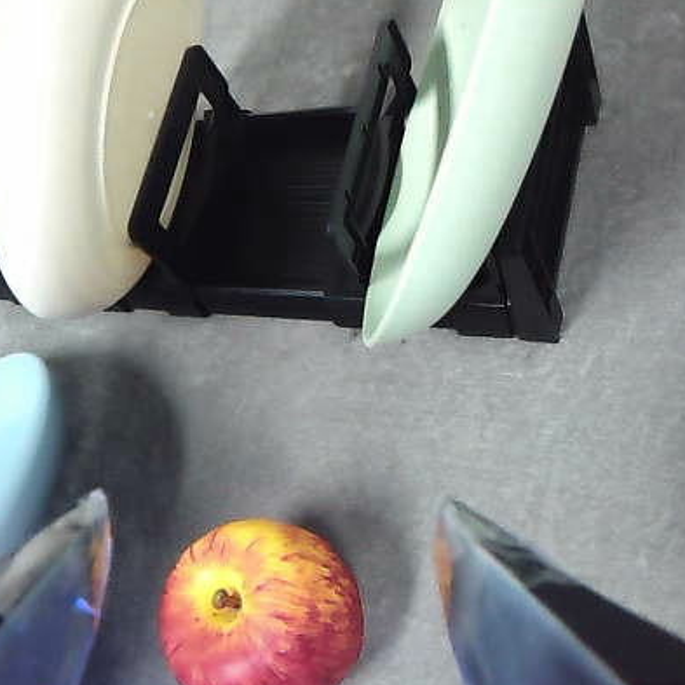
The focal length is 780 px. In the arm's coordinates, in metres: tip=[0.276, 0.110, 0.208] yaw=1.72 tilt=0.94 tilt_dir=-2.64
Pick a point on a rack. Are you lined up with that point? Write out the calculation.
Rack: at (260, 199)
Where the gripper would land if lowered vertically: (495, 670)
Offset right in the image ≈ -0.089 m
Offset up in the image ≈ 0.239 m
Image right, in the arm's axes = (cos(yaw), sin(yaw)) = (cos(1.72), sin(1.72)) = (-0.149, 0.989)
Image up, in the arm's axes = (-sin(yaw), cos(yaw)) = (-0.989, -0.149)
Move = offset right * image right + offset up * image up = -0.089 * (-0.149, 0.989) + 0.239 * (-0.989, -0.149) = (-0.223, -0.124) m
New position = tip + move = (0.276, 0.110) + (-0.223, -0.124) = (0.053, -0.014) m
Length of the move = sqrt((-0.223)^2 + (-0.124)^2) = 0.255 m
Lined up (within 0.02 m)? 0.255 >= 0.02, so no
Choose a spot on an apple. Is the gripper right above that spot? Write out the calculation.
Apple: at (260, 617)
Where the gripper would land if lowered vertically: (495, 670)
Offset right in the image ≈ -0.065 m
Offset up in the image ≈ 0.012 m
Image right, in the arm's axes = (cos(yaw), sin(yaw)) = (cos(1.72), sin(1.72)) = (-0.149, 0.989)
Image up, in the arm's axes = (-sin(yaw), cos(yaw)) = (-0.989, -0.149)
Move = offset right * image right + offset up * image up = -0.065 * (-0.149, 0.989) + 0.012 * (-0.989, -0.149) = (-0.002, -0.066) m
New position = tip + move = (0.276, 0.110) + (-0.002, -0.066) = (0.274, 0.044) m
Length of the move = sqrt((-0.002)^2 + (-0.066)^2) = 0.066 m
Lined up (within 0.02 m)? 0.066 >= 0.02, so no
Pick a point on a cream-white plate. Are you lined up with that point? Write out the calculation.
Cream-white plate: at (77, 117)
Where the gripper would land if lowered vertically: (495, 670)
Offset right in the image ≈ -0.096 m
Offset up in the image ≈ 0.172 m
Image right, in the arm's axes = (cos(yaw), sin(yaw)) = (cos(1.72), sin(1.72)) = (-0.149, 0.989)
Image up, in the arm's axes = (-sin(yaw), cos(yaw)) = (-0.989, -0.149)
Move = offset right * image right + offset up * image up = -0.096 * (-0.149, 0.989) + 0.172 * (-0.989, -0.149) = (-0.156, -0.121) m
New position = tip + move = (0.276, 0.110) + (-0.156, -0.121) = (0.120, -0.011) m
Length of the move = sqrt((-0.156)^2 + (-0.121)^2) = 0.197 m
Lined up (within 0.02 m)? 0.197 >= 0.02, so no
